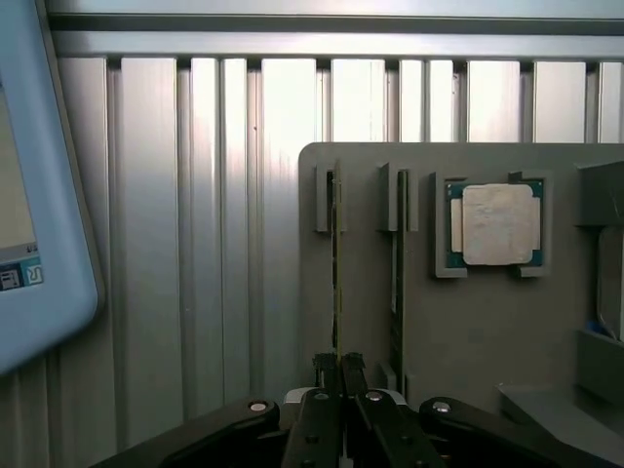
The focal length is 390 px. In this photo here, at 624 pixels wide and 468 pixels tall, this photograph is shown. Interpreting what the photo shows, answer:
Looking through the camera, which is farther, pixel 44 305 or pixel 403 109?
pixel 403 109

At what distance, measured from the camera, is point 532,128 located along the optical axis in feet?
0.74

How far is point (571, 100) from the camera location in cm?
22.5

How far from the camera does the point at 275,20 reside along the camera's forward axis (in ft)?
0.72

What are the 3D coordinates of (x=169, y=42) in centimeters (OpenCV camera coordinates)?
(-8.2, -11.3, 21.9)

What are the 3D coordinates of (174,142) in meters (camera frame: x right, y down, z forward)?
(-0.079, -0.055, 0.221)

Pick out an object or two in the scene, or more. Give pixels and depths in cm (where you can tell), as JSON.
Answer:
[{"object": "processor", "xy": [496, 224], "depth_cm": 20.4}, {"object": "spare stick", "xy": [399, 264], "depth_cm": 19.8}, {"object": "grey holder", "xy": [468, 341], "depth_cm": 22.1}, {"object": "ram", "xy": [338, 253]}, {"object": "pale blue-edged panel", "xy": [49, 195], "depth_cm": 18.5}, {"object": "ribbed metal bench", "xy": [157, 245], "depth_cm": 22.1}]

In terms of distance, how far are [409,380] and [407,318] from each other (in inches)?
1.34

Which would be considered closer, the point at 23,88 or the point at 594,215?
the point at 23,88

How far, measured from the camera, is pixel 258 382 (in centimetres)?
22.6

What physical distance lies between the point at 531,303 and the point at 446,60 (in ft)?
0.49

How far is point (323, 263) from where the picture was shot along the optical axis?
0.22m

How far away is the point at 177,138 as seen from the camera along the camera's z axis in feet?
0.73

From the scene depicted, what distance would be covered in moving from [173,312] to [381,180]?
141 millimetres

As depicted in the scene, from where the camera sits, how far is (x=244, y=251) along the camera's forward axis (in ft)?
0.73

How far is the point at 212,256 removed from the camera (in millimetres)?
223

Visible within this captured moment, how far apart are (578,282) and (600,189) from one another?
2.14 inches
